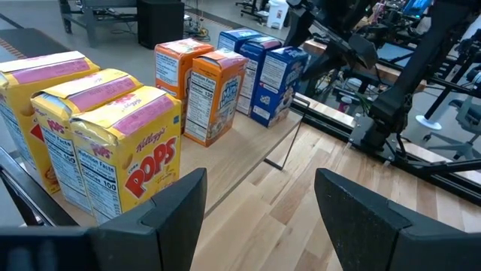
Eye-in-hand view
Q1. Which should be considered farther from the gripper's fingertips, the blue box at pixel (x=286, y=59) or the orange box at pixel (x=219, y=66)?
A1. The blue box.

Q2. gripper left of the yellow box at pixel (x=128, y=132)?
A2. No.

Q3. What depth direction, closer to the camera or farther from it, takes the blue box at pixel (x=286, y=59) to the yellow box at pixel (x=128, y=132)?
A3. Closer.

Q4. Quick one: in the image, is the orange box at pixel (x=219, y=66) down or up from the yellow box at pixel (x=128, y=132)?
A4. Up.

